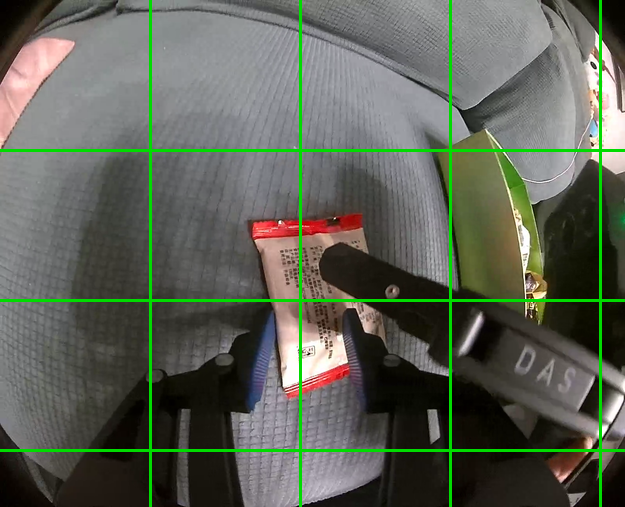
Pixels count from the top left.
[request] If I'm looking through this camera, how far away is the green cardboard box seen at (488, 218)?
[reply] roughly 174mm
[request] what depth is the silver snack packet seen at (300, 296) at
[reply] roughly 137mm
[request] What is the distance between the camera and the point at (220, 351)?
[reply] roughly 119mm
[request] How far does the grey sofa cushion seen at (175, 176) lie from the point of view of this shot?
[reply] roughly 128mm
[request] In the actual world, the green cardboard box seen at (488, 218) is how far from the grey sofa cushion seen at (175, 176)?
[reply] roughly 252mm
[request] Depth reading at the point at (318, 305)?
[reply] roughly 139mm
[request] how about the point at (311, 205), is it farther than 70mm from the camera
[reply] yes
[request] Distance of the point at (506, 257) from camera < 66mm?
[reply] no
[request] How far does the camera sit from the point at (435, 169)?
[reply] roughly 250mm
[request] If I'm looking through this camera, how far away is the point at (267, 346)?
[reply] roughly 101mm
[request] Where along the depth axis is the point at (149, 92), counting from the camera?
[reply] roughly 126mm
